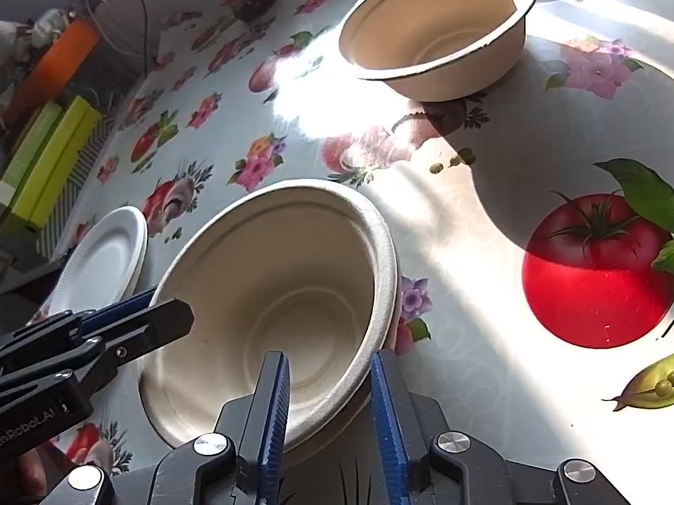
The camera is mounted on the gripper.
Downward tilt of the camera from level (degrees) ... 46
